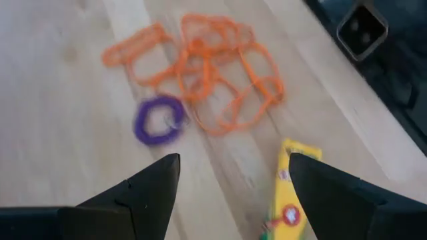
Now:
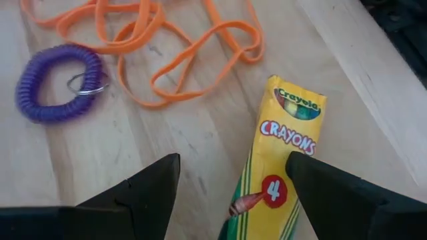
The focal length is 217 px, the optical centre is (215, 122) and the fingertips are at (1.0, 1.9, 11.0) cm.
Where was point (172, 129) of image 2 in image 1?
[229, 147]
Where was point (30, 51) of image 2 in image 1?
[135, 99]
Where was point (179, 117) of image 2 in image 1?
[233, 140]
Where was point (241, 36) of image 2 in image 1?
[270, 87]
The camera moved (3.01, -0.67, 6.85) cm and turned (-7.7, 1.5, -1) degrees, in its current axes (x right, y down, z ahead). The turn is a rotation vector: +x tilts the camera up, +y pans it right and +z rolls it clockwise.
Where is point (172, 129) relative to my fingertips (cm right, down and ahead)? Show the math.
Match in image 1: (229, 147)
Lens distortion: small
Without the rotation = (229, 147) rotated by (7.7, -1.5, 1) degrees = (223, 118)
Disparity in x = 223 - 172 = 51 px
Pixels from centre = 223 - 215 = 8 px
Depth = (focal length * move right - pixels from centre * move ahead) / disparity = (217 * 3.01 - 8 * 6.85) / 51 = (653.17 - 54.8) / 51 = 598.37 / 51 = 11.7 cm
Right of the camera = (x - centre x) * depth / focal length = (172 - 215) * 11.7 / 217 = -2.3 cm
Down from the camera = (y - centre y) * depth / focal length = (129 - 122) * 11.7 / 217 = 0.4 cm
Offset = (right, down, depth) - fingertips = (-2.3, 0.4, 11.7) - (1.0, 1.9, 11.0) = (-3.3, -1.5, 0.7) cm
Between the fingers? maybe
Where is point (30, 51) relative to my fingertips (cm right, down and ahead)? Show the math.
Match in image 1: (135, 99)
Lens distortion: small
Without the rotation = (135, 99) rotated by (7.7, -1.5, 1) degrees = (127, 67)
Disparity in x = 127 - 30 = 97 px
Pixels from centre = 127 - 215 = -88 px
Depth = (focal length * move right - pixels from centre * move ahead) / disparity = (217 * 3.01 - (-88) * 6.85) / 97 = (653.17 - (-602.8)) / 97 = 1255.97 / 97 = 12.9 cm
Right of the camera: about -11.2 cm
Down from the camera: about -4.3 cm
Offset = (right, down, depth) - fingertips = (-11.2, -4.3, 12.9) - (1.0, 1.9, 11.0) = (-12.2, -6.2, 1.9) cm
Between the fingers? no
